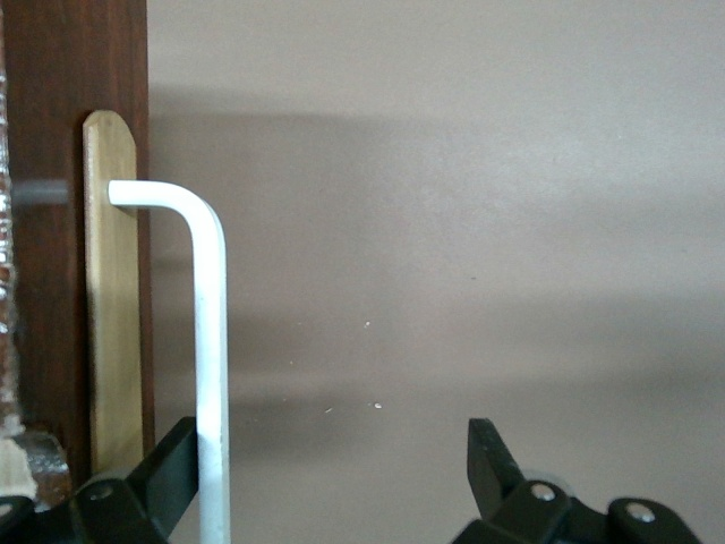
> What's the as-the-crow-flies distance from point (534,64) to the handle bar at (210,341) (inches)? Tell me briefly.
The segment joining point (534,64) and the handle bar at (210,341) has a length of 10.7 in.
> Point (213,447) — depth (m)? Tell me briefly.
The camera is separated from point (213,447) by 0.136 m.
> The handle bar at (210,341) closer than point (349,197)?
yes
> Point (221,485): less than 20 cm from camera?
yes
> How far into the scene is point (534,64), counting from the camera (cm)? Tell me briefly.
The depth of point (534,64) is 28.7 cm.
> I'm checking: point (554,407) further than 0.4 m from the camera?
no
